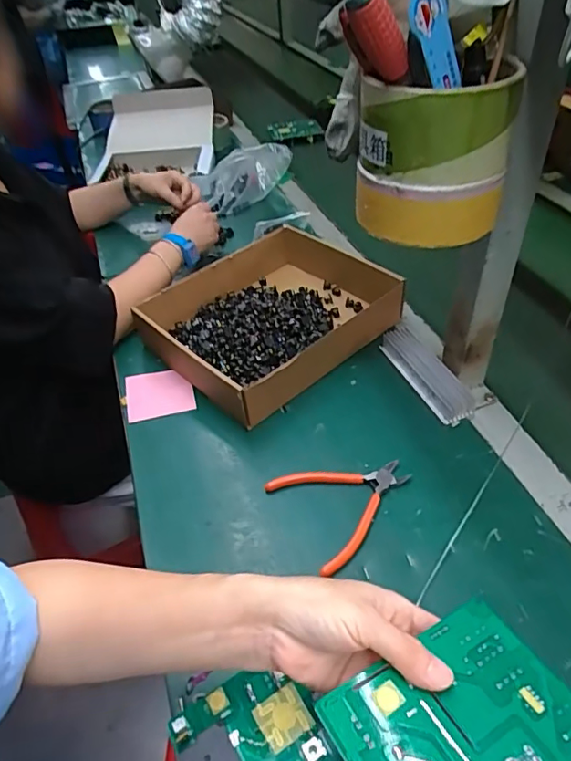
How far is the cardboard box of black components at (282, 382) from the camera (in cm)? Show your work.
Edges: (204, 395), (383, 267)
True size ≈ 31.0 cm
Size in pixels = √((383 − 204)² + (395 − 267)²) = 220 px
Focal length ≈ 530 px
Distance from the camera = focal length × true size ÷ size in pixels = 530 × 31.0 ÷ 220 = 74.7 cm
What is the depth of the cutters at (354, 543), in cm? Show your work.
Edges: (264, 489), (410, 477)
True size ≈ 15.2 cm
Size in pixels = √((410 − 264)² + (489 − 477)²) = 146 px
Distance from the camera = focal length × true size ÷ size in pixels = 530 × 15.2 ÷ 146 = 55.2 cm
